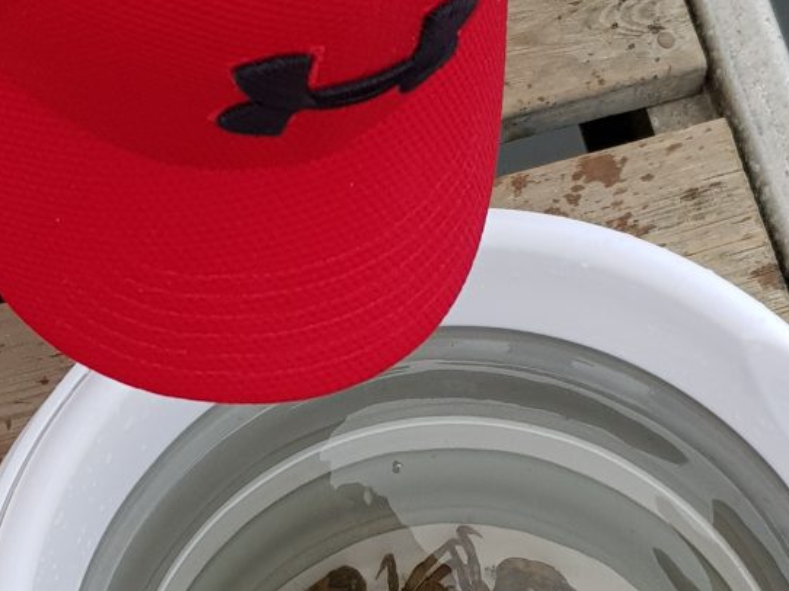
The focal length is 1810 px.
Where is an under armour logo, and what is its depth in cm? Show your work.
Pixel: (294, 70)
Opposite edges: (217, 121), (473, 8)
Apparent size = √((473 - 217)² + (121 - 8)²) = 280 px
Real size ≈ 7.8 cm
Distance from the camera = focal length · real size / apparent size = 1810 · 7.8 / 280 = 50.4 cm
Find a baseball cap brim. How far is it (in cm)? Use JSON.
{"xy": [220, 230], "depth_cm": 54.4}
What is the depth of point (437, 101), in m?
0.542
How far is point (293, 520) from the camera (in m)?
0.779
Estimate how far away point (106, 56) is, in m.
0.494
